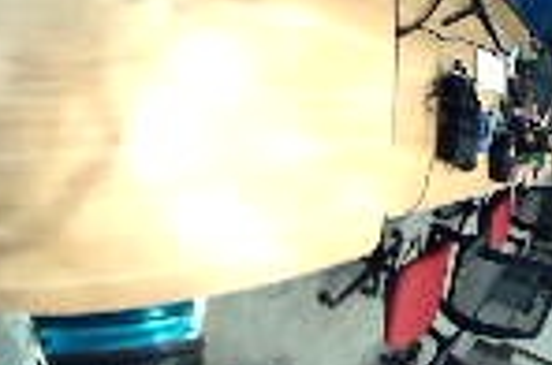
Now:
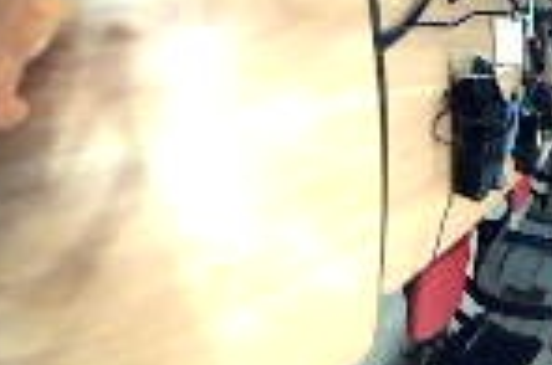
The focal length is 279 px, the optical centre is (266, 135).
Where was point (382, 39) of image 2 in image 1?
[399, 30]
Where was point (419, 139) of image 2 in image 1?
[417, 105]
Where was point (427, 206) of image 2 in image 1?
[418, 155]
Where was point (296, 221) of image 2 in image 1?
[350, 94]
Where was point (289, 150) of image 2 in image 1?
[352, 54]
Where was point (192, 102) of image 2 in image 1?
[317, 12]
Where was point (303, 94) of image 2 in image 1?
[361, 31]
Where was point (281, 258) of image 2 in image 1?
[340, 114]
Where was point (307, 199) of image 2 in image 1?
[357, 85]
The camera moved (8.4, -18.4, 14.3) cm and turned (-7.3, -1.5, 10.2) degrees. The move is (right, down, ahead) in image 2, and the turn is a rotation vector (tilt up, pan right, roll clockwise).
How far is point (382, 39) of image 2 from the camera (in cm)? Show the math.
Match in image 1: (399, 30)
Lens distortion: too large to triangulate
Depth ≈ 28.8 cm
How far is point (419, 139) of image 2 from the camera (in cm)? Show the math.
Match in image 1: (417, 105)
Lens distortion: too large to triangulate
Depth ≈ 34.2 cm
